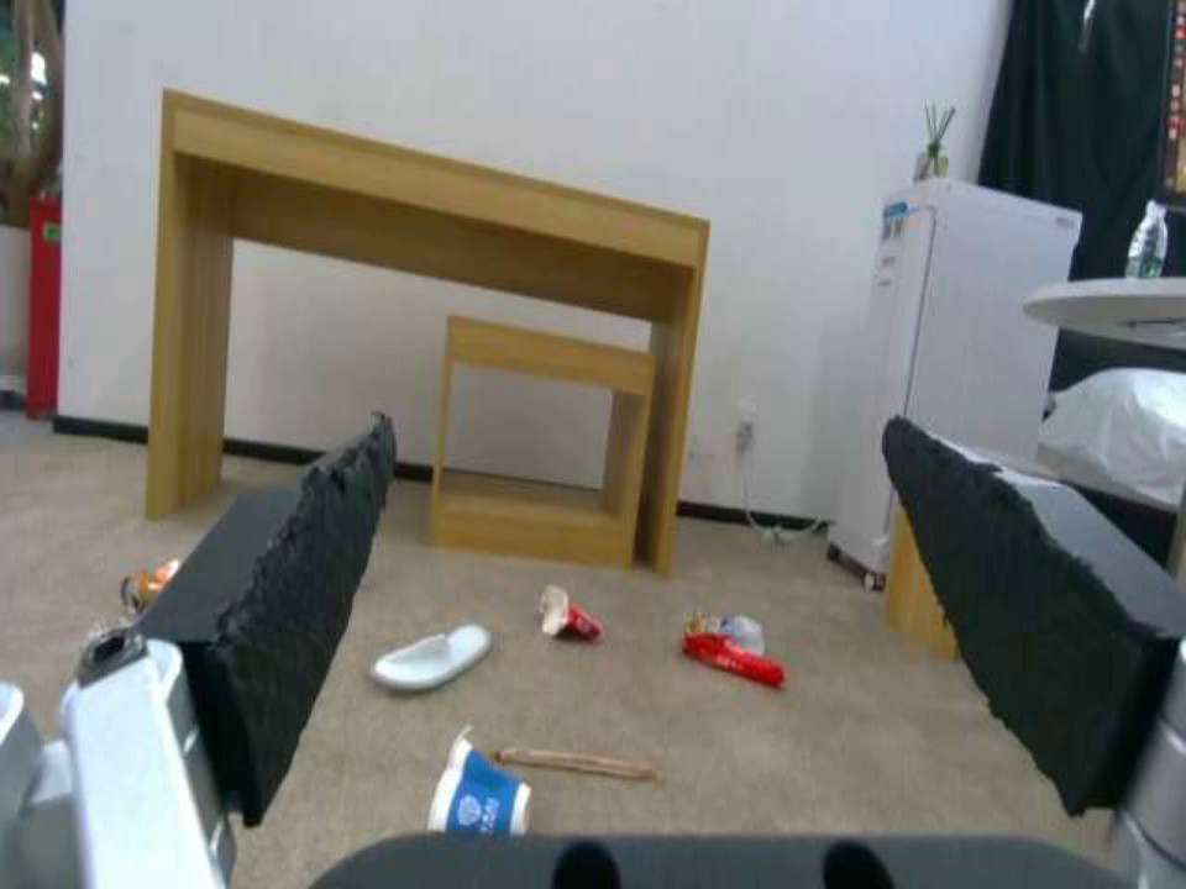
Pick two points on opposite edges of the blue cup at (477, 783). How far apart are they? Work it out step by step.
True size ≈ 11.5 cm
Edges: (440, 779), (531, 790)
Size in the image = √((531 − 440)² + (790 − 779)²) = 92 px
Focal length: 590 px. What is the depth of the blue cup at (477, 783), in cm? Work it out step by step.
Distance = focal length × true size / size in the image = 590 × 11.5 / 92 = 73.8 cm
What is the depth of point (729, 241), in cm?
224.7
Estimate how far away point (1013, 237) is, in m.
1.81
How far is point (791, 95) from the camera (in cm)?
222.6
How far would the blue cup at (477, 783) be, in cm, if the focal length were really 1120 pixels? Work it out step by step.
Distance = focal length × true size / size in the image = 1120 × 11.5 / 92 = 140.0 cm
